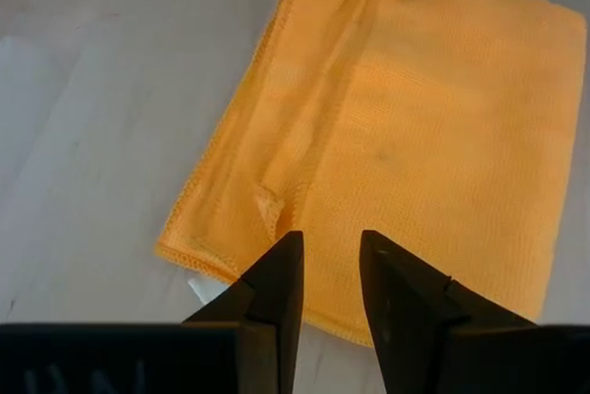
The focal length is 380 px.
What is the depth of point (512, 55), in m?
0.205
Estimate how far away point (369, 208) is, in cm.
18.1
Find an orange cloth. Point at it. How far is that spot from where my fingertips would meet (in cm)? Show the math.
Where the fingertips would meet: pixel (331, 253), depth ≈ 11.0 cm
Orange cloth: pixel (395, 132), depth ≈ 19.2 cm
Forward = object depth - fingertip depth = 19.2 - 11.0 = 8.2 cm
Right of the fingertips ≈ 4.0 cm
Down from the fingertips ≈ -4.7 cm
Distance = sqrt(forward^2 + right^2 + down^2) = sqrt(8.2^2 + 4.0^2 + (-4.7)^2) = 10.3 cm
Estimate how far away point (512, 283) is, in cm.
17.1
